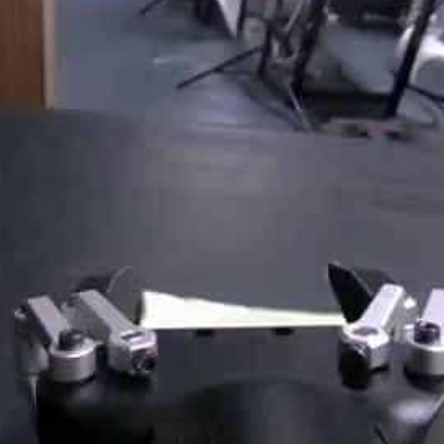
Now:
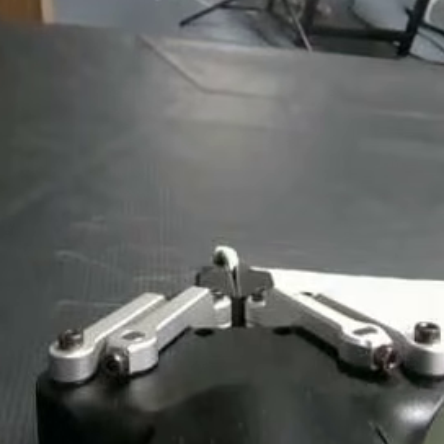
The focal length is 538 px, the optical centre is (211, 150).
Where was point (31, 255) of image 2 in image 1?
[30, 294]
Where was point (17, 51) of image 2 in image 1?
[23, 132]
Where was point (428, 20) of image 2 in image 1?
[413, 82]
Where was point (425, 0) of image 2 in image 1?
[409, 65]
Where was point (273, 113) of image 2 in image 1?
[228, 183]
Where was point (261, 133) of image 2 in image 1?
[217, 199]
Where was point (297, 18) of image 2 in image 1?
[288, 82]
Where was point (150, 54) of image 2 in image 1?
[132, 134]
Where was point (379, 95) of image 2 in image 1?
[319, 167]
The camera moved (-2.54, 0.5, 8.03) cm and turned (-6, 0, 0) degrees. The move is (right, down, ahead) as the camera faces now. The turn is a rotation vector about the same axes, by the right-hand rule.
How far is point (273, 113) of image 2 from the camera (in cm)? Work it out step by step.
Same point in image 1: (228, 183)
Lens distortion: small
Corrected for the turn = (228, 183) rotated by (6, 0, 0) degrees = (228, 127)
Disparity in x = 228 − 273 = -45 px
Pixels from centre = 228 − 211 = 17 px
Depth = (focal length × move right − pixels from centre × move ahead) ÷ disparity = (538 × (-2.54) − 17 × 8.03) ÷ (-45) = (-1366.52 − 136.51) ÷ (-45) = -1503.03 ÷ (-45) = 33.4 cm
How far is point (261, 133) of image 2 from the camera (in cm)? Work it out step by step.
Same point in image 1: (217, 199)
Lens distortion: small
Corrected for the turn = (217, 199) rotated by (6, 0, 0) degrees = (217, 143)
Disparity in x = 217 − 261 = -44 px
Pixels from centre = 217 − 211 = 6 px
Depth = (focal length × move right − pixels from centre × move ahead) ÷ disparity = (538 × (-2.54) − 6 × 8.03) ÷ (-44) = (-1366.52 − 48.18) ÷ (-44) = -1414.7 ÷ (-44) = 32.2 cm
